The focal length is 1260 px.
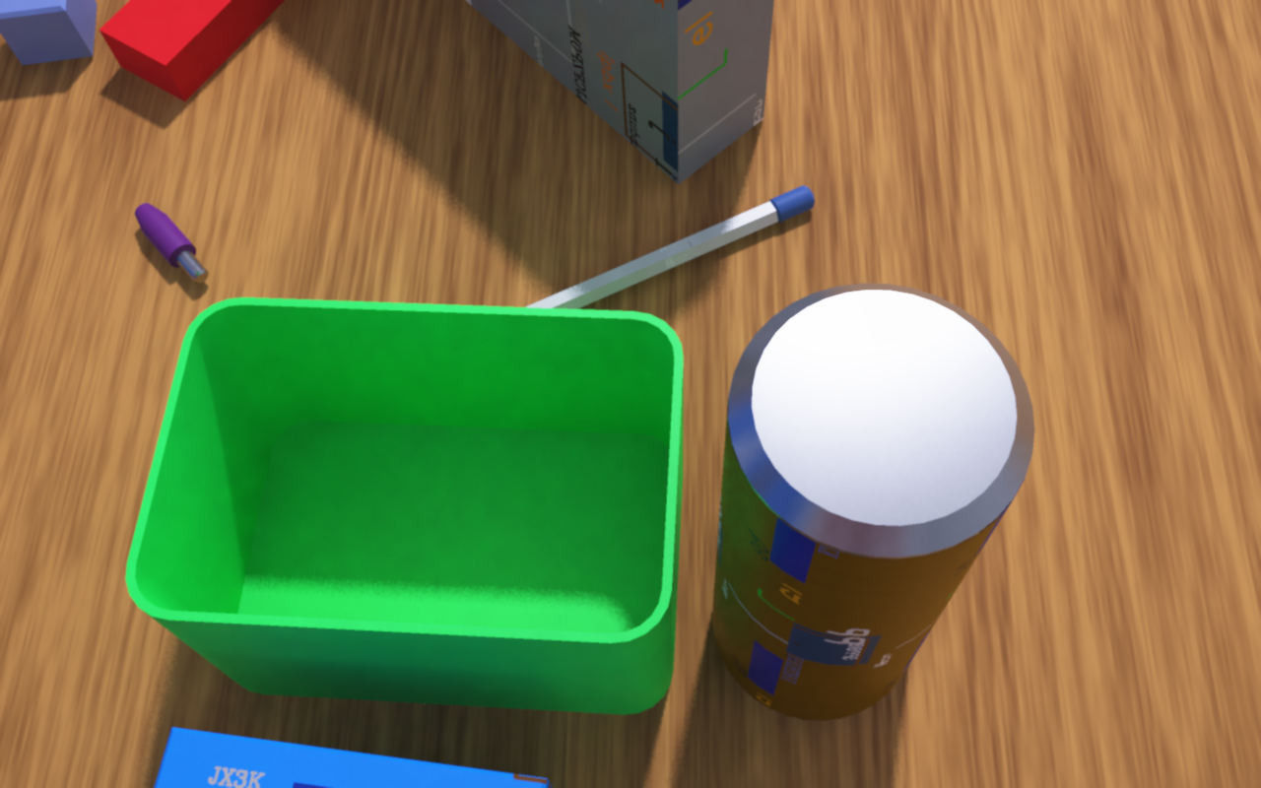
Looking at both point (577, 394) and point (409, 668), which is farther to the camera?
point (577, 394)

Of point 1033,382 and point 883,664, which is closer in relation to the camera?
point 883,664

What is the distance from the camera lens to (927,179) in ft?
1.309

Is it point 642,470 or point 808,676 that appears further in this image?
point 642,470

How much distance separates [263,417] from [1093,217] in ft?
0.840

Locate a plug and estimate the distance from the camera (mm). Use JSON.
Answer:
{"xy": [170, 241], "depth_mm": 388}

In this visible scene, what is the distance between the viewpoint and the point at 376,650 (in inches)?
11.18

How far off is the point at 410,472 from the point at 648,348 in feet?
0.286

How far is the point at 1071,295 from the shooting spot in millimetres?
378

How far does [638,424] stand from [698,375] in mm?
28

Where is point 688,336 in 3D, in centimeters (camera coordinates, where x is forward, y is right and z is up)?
(37.7, 1.7, 1.7)

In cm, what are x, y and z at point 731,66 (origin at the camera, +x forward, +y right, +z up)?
(37.2, 3.0, 9.7)

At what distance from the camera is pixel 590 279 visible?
1.242ft

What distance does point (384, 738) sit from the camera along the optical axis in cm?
32.7

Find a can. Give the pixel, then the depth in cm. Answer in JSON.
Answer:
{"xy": [858, 490], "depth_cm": 20.9}

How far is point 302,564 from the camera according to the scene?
1.134 feet

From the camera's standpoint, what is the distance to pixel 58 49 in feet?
1.405

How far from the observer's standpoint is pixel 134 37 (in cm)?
41.4

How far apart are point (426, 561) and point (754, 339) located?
0.499 feet
